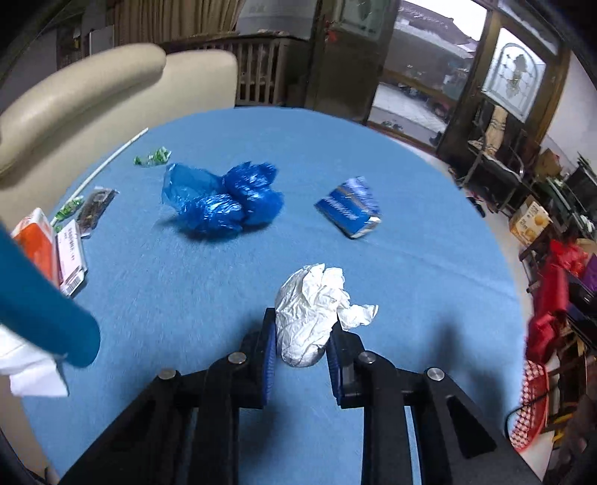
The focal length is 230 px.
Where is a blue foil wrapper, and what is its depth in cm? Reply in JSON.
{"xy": [351, 209], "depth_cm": 27.0}
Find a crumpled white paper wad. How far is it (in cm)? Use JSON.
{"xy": [310, 313], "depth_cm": 10.3}
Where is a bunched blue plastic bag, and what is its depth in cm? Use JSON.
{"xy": [224, 202], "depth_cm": 21.4}
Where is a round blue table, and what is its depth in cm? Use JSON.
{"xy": [429, 269], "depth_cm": 25.7}
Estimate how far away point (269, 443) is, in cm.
13.2
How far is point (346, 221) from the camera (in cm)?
26.7
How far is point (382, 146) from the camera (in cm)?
45.8
